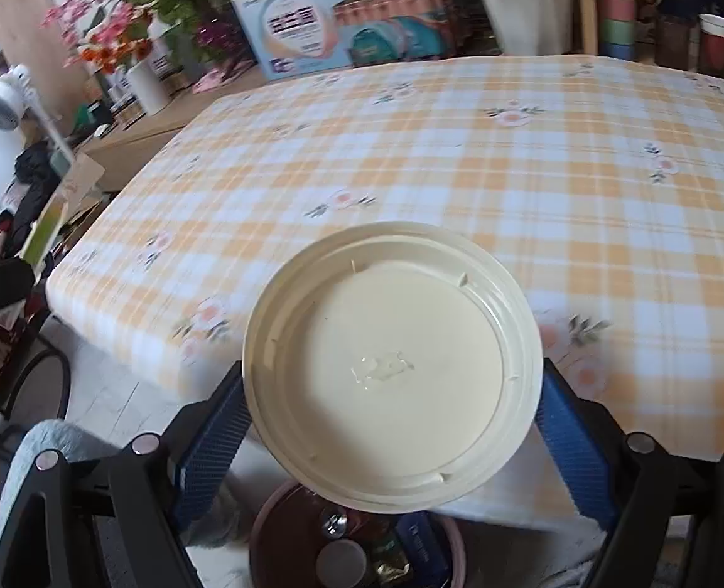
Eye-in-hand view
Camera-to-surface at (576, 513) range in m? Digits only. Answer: 0.16
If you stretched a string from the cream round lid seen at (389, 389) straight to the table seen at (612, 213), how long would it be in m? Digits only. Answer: 0.25
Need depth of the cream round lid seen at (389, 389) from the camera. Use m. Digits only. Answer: 0.12
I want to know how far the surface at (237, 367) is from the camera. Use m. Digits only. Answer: 0.12
